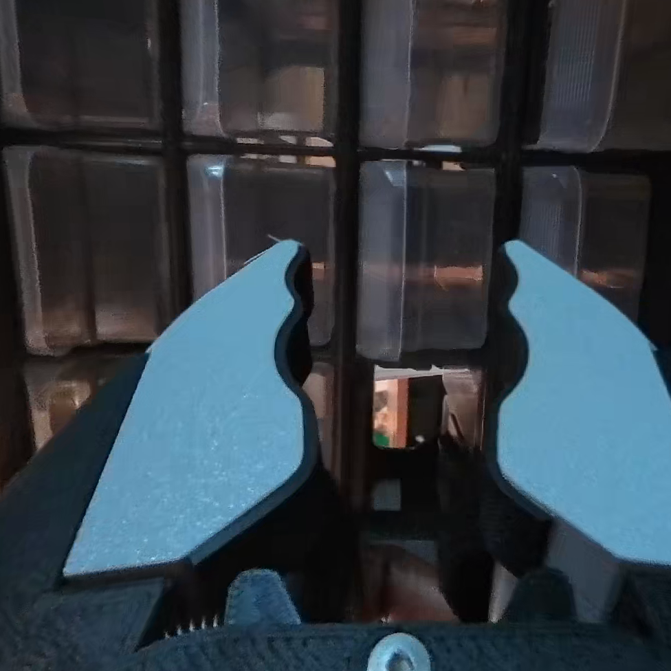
(1) What's the distance from my viewpoint to the spot at pixel x=163, y=353? A rough figure will do.
Solution: 0.10 meters, roughly.
(2) What's the straight distance from the spot at pixel x=104, y=169 over to the black cabinet at x=346, y=128? A rough figure will do.
Solution: Roughly 0.07 meters in a straight line.
(3) From where this photo was taken, how far away is the black cabinet at x=346, y=128? A rough figure will do.
Solution: Somewhere near 0.15 meters.
(4) Depth to the spot at pixel x=430, y=69, please. A rough figure will do.
Solution: 0.14 meters or so.
(5) Q: distance between the spot at pixel x=163, y=353 and the spot at pixel x=47, y=264? A rough figure will do.
Solution: Around 0.08 meters, point to point.
(6) In three-dimensional space, how far apart are the spot at pixel x=328, y=205 and the spot at pixel x=430, y=69? A rough figure will do.
Solution: About 0.05 meters apart.
(7) The spot at pixel x=328, y=205 closer than 0.3 meters to the lens? (yes/no)
Solution: Yes
(8) Find the depth of the spot at pixel x=104, y=169. A rough figure will do.
Solution: Looks like 0.15 meters.
